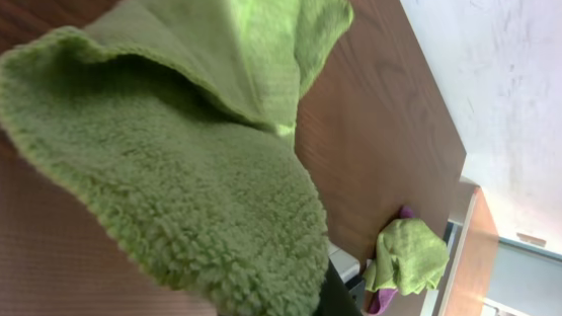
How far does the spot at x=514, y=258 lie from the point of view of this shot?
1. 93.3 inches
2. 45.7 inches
1.

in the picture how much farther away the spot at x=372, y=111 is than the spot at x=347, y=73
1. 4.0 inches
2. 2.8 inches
2.

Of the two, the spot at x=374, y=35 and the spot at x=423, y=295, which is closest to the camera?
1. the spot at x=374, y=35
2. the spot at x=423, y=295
1.

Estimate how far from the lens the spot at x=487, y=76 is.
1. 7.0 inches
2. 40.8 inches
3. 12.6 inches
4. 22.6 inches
4.

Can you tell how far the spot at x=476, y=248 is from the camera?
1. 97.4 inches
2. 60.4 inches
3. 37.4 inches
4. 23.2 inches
2.

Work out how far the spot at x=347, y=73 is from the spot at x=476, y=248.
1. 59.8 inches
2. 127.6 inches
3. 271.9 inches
1.

